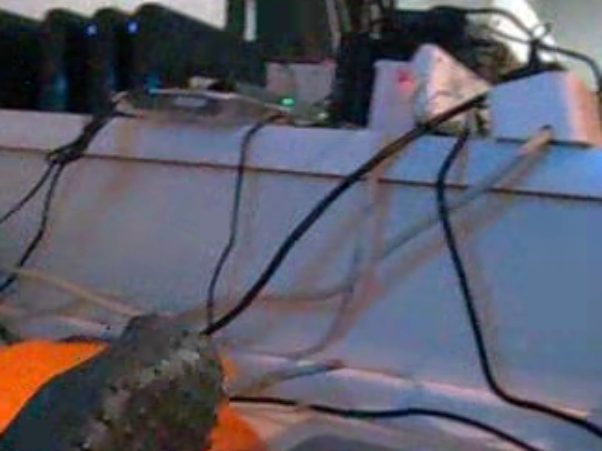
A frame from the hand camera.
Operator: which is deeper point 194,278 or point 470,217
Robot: Farther: point 194,278
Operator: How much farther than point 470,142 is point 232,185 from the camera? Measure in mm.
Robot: That's about 123mm.
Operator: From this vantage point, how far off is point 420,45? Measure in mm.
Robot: Point 420,45 sits about 601mm away.
